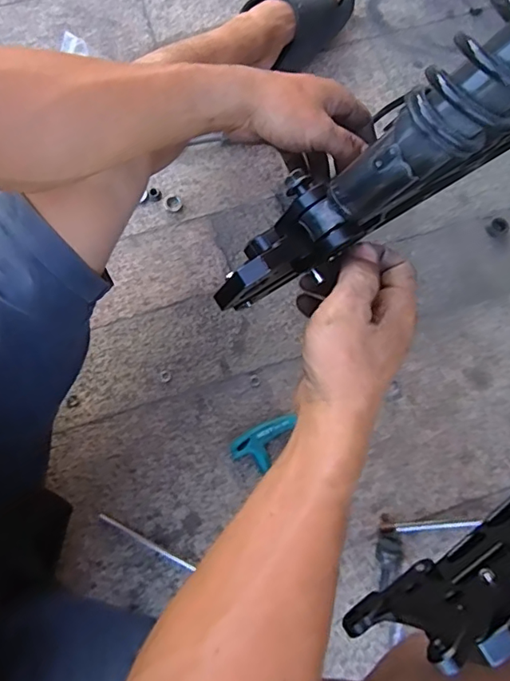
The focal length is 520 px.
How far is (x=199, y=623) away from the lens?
0.277 meters

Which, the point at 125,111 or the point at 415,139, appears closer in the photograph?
the point at 415,139

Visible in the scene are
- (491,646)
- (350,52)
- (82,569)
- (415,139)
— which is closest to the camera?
(415,139)

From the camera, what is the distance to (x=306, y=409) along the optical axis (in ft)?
1.065

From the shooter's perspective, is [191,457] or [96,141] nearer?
[96,141]

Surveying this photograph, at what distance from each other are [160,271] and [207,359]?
0.397 ft

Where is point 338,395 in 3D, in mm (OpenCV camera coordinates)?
(45, 28, 307)

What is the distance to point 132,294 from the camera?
0.616 m

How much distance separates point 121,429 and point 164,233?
0.769 feet

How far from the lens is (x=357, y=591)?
0.603 m

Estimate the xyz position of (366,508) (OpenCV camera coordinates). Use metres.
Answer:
(0.116, 0.171, 0.614)

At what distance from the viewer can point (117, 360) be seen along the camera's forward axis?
60.4 centimetres

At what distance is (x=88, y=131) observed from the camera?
0.987ft

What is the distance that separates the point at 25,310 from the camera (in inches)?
14.59

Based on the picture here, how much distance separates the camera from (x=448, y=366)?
64.7 cm

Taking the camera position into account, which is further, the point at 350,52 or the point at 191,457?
the point at 350,52

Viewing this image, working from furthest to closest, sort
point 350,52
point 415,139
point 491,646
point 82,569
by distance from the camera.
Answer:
1. point 350,52
2. point 82,569
3. point 491,646
4. point 415,139

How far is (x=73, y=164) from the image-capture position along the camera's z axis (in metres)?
0.312

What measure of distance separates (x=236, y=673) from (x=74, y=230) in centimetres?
27.1

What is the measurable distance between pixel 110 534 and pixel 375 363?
39.6 centimetres

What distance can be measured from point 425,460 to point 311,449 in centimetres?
36.2

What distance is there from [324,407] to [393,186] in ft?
0.428

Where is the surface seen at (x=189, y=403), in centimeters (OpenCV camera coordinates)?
(-7.7, 6.6, 60.8)
